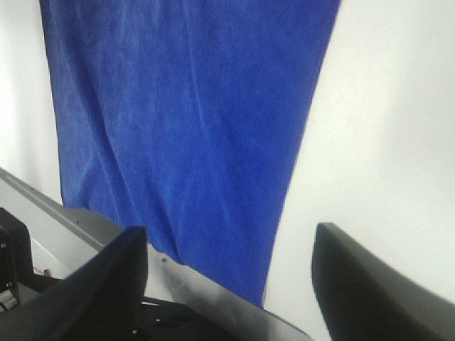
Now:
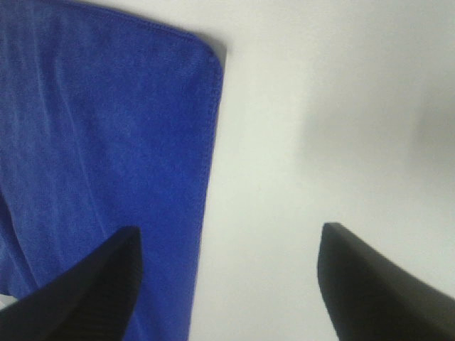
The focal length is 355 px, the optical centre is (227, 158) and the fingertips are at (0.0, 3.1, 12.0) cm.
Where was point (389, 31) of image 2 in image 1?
out of view
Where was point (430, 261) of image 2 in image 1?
out of view
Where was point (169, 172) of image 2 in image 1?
[284, 43]
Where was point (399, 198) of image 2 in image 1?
out of view
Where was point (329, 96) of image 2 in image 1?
out of view
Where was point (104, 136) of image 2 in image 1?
[218, 14]
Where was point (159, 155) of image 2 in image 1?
[275, 26]
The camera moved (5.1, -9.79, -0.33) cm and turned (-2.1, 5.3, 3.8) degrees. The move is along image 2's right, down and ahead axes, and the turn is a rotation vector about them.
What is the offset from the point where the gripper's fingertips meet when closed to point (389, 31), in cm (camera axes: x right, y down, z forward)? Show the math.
Same point in image 1: out of view, so can't triangulate
Depth ≈ 16.4 cm
Right of the camera = (x − centre x) × depth / focal length = (389 − 227) × 16.4 / 355 = 7.5 cm
Down from the camera = (y − centre y) × depth / focal length = (31 − 158) × 16.4 / 355 = -5.9 cm
From the fingertips = (right, down, depth) − fingertips = (7.5, -5.9, 16.4) − (0.0, 3.1, 12.0) = (7.5, -9.0, 4.4) cm
Between the fingers? no
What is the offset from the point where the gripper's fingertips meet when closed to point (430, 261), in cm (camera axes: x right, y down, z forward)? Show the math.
Same point in image 1: out of view, so can't triangulate
Depth ≈ 18.5 cm
Right of the camera ≈ 10.4 cm
Down from the camera ≈ 5.3 cm
From the fingertips = (right, down, depth) − fingertips = (10.4, 5.3, 18.5) − (0.0, 3.1, 12.0) = (10.4, 2.2, 6.5) cm
Between the fingers? no
